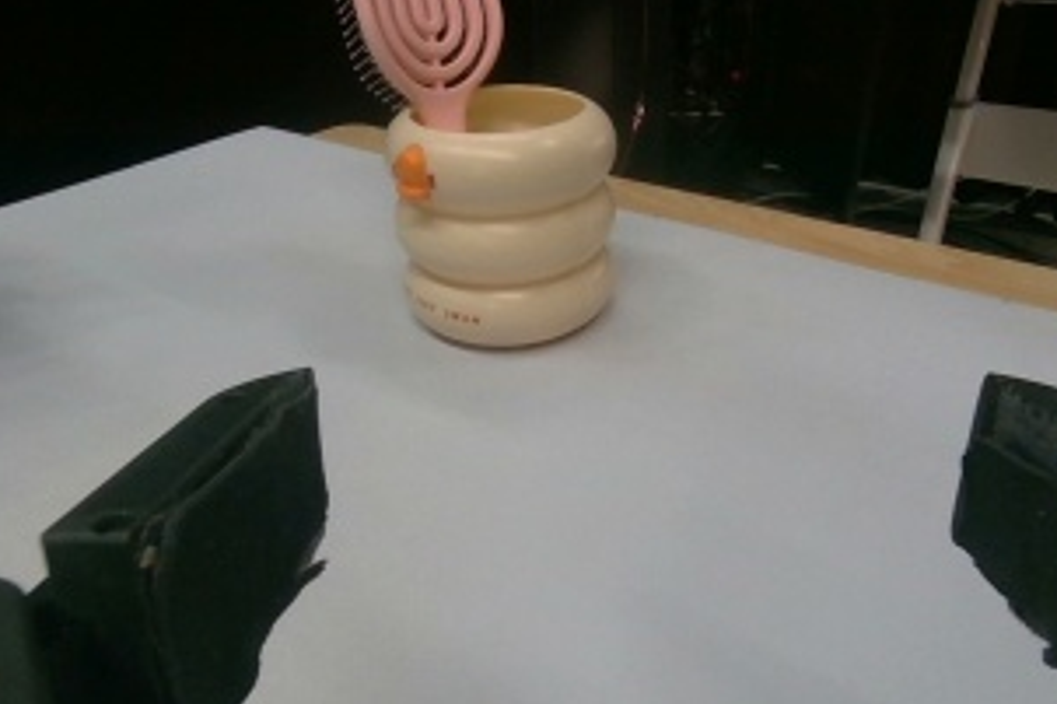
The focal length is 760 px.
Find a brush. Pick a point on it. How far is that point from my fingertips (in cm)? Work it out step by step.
Where the fingertips would meet: at (622, 415), depth ≈ 11.2 cm
Brush: at (421, 29), depth ≈ 32.2 cm
Ahead = object depth - fingertip depth = 32.2 - 11.2 = 21.0 cm
Right of the fingertips ≈ -6.8 cm
Down from the fingertips ≈ -15.1 cm
Straight-line distance = √(ahead² + right² + down²) = √(21.0² + (-6.8)² + (-15.1)²) = 26.7 cm
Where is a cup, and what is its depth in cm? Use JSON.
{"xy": [502, 215], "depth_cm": 31.3}
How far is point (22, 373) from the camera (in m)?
0.352
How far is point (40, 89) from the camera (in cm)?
78.8
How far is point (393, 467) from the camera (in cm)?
28.8
